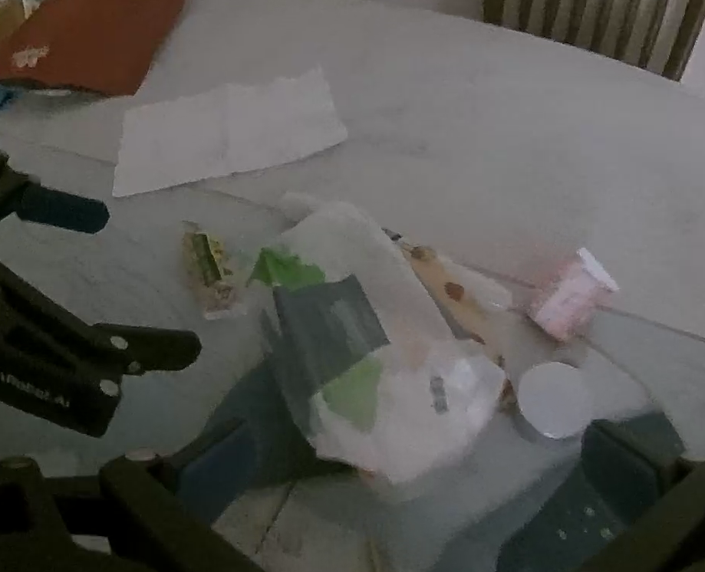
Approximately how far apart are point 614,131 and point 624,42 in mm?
770

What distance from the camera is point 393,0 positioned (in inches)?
45.98

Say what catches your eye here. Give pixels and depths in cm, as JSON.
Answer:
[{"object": "round white lid", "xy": [555, 401], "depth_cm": 24.5}, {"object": "pink carton", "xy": [568, 295], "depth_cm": 26.7}, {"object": "dark red folder", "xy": [97, 23], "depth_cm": 45.7}]

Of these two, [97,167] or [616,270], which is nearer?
[616,270]

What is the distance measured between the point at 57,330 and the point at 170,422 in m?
0.096

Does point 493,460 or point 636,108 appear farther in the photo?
point 636,108

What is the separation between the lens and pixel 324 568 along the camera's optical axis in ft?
0.703

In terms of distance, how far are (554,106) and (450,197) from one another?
0.467ft

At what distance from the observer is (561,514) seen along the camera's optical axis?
223 millimetres

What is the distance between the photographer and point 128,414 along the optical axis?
262mm

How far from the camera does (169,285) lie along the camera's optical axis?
12.23 inches

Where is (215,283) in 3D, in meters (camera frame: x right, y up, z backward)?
(-0.072, 0.002, -0.292)

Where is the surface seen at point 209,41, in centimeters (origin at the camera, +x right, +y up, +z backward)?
(-13.8, 22.7, -48.8)

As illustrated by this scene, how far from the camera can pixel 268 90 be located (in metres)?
0.426

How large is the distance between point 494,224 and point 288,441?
175mm

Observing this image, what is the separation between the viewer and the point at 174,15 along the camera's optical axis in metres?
0.514

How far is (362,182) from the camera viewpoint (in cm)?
35.7

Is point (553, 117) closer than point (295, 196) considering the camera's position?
No
